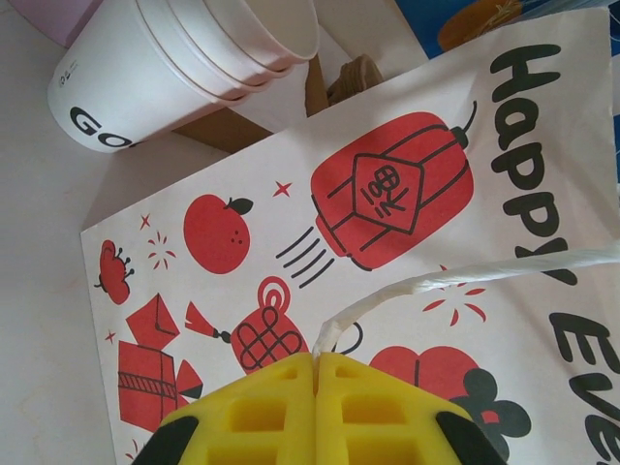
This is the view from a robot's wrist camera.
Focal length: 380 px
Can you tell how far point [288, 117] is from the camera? 43.0 cm, roughly.
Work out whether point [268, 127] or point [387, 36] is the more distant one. Point [387, 36] is further.
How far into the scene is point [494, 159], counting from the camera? 13.2 cm, roughly.
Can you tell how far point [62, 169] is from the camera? 23.2 cm.
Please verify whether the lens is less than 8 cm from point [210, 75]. Nope
